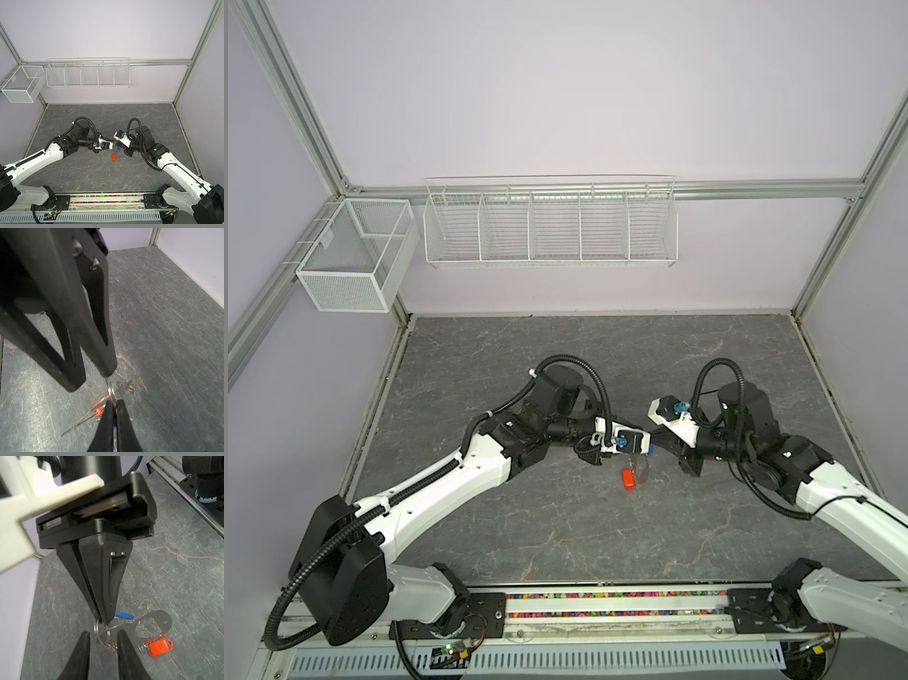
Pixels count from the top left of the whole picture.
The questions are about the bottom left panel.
Prompt: Estimate the extra distance from the camera to the point at (54, 635) compared with the point at (111, 592).
[A] 0.15 m [B] 0.30 m
Response: B

Prompt: Less than 0.83 m from the camera: is that where the point at (44, 628) is?
[A] No [B] Yes
Response: B

Prompt: Would you say the point at (79, 645) lies more than 0.04 m from where the camera is?
[A] Yes [B] No
Response: A

Prompt: how far apart the point at (79, 645) and the point at (111, 592)
[A] 0.08 m [B] 0.05 m
Response: B

Prompt: What's the distance to the point at (153, 469) from the camera position?
[A] 0.75 m [B] 0.50 m
Response: B

Prompt: Measure how far the point at (126, 607) and the point at (152, 586) are from each other.
[A] 0.08 m [B] 0.11 m [C] 0.06 m [D] 0.16 m
Response: A

Prompt: the depth at the point at (152, 586)?
[A] 0.04 m [B] 0.16 m [C] 0.08 m [D] 0.32 m
Response: D

Prompt: Tell me the distance from the camera to the point at (126, 607).
[A] 0.81 m [B] 0.21 m [C] 0.33 m [D] 0.52 m
Response: C

